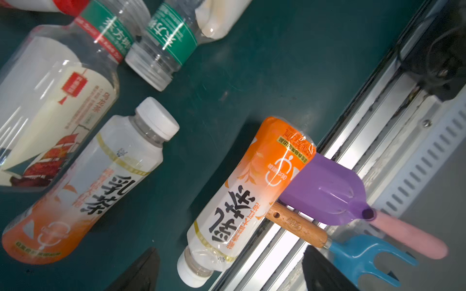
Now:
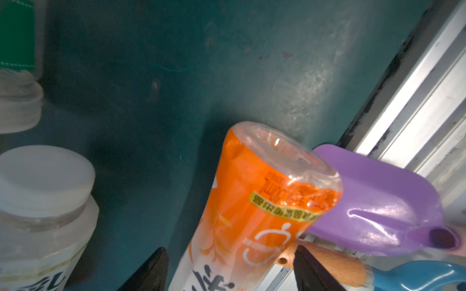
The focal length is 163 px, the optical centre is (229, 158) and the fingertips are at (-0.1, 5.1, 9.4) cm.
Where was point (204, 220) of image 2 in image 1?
[243, 160]
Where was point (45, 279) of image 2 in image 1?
[127, 179]
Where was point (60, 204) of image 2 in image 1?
[165, 127]
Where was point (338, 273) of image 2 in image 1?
[309, 231]
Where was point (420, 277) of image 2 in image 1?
[360, 247]
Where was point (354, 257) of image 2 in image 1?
[320, 228]
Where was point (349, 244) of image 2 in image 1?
[316, 212]
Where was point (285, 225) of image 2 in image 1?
[290, 156]
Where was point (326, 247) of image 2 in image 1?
[302, 217]
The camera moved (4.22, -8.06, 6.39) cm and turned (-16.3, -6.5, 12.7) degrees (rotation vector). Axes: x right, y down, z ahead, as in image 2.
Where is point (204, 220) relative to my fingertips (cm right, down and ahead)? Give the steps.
Same point in image 1: (243, 160)
Lens distortion: small
Without the rotation = (243, 160) rotated by (16.3, 6.5, -12.7) degrees = (258, 107)
Disparity in y = 107 - 220 = -113 px
Pixels from centre = 107 - 158 = -51 px
Depth = (focal length * move down - pixels from centre * move ahead) / disparity = (163 * (-8.06) - (-51) * 6.39) / (-113) = (-1313.78 - (-325.89)) / (-113) = -987.89 / (-113) = 8.7 cm
Right of the camera: about -1.3 cm
Down from the camera: about 3.1 cm
From the fingertips = (right, down, depth) - fingertips = (-1.3, 3.1, 8.7) - (-0.1, 5.1, 9.4) = (-1.2, -2.0, -0.7) cm
Between the fingers? no
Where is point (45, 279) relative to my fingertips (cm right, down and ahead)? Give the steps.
Same point in image 1: (127, 179)
Lens distortion: small
Without the rotation = (127, 179) rotated by (16.3, 6.5, -12.7) degrees = (154, 151)
Disparity in y = 151 - 279 = -128 px
Pixels from centre = 151 - 158 = -7 px
Depth = (focal length * move down - pixels from centre * move ahead) / disparity = (163 * (-8.06) - (-7) * 6.39) / (-128) = (-1313.78 - (-44.73)) / (-128) = -1269.05 / (-128) = 9.9 cm
Right of the camera: about -11.3 cm
Down from the camera: about 6.9 cm
From the fingertips = (right, down, depth) - fingertips = (-11.3, 6.9, 9.9) - (-0.1, 5.1, 9.4) = (-11.2, 1.8, 0.5) cm
Between the fingers? no
